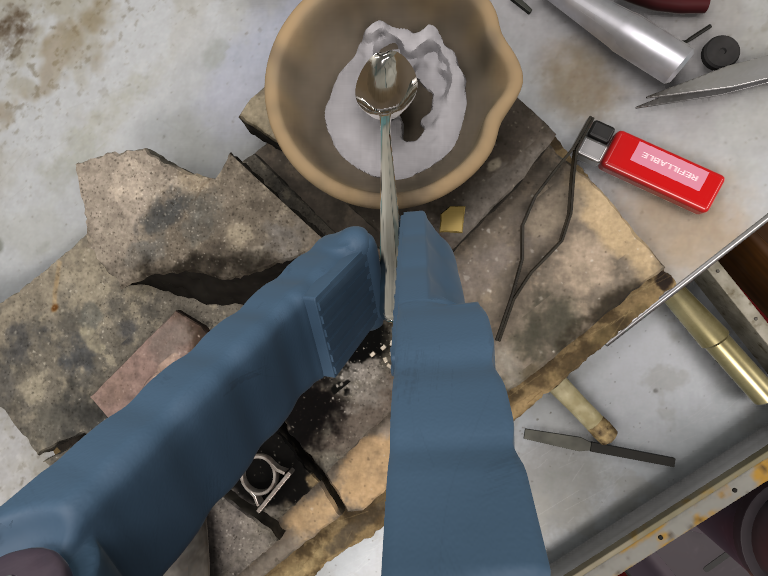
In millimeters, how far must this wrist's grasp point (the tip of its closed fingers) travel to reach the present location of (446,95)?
91

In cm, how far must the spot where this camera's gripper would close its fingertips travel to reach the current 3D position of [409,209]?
6.1

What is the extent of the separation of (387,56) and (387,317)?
0.450 feet

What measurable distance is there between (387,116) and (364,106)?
0.071 feet

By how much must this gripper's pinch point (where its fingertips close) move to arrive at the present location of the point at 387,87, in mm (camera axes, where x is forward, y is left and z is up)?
(34, 7, 82)

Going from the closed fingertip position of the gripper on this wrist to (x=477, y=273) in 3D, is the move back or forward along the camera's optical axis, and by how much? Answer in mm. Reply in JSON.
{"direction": "forward", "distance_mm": 69}

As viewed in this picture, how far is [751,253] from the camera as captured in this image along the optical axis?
481 millimetres

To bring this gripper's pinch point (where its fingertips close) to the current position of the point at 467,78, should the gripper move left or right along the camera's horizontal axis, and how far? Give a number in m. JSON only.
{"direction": "right", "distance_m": 0.032}

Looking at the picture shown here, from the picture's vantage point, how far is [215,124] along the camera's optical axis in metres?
0.306

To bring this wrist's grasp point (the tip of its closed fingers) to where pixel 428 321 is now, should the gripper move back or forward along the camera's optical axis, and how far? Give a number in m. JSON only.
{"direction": "back", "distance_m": 0.081}

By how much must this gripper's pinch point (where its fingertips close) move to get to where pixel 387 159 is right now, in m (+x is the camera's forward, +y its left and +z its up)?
(-0.001, 0.007, 0.038)

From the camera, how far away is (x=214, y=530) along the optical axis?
26.3cm

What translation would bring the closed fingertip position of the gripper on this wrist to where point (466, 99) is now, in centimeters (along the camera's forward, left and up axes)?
(3.8, -3.2, 7.7)

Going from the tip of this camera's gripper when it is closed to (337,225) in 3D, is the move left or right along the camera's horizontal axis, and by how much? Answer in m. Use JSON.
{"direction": "left", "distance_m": 0.035}

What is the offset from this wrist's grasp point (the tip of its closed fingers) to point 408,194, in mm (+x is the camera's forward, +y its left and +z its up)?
(9, -2, 26)

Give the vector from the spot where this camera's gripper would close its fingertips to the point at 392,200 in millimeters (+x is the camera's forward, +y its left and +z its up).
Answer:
(-8, 5, 20)

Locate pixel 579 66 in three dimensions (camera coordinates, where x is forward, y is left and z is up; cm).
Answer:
(28.0, -11.5, 13.0)

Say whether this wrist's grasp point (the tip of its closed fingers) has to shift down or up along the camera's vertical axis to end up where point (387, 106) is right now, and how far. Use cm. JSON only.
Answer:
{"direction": "up", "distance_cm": 7.0}

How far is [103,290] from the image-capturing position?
275 mm
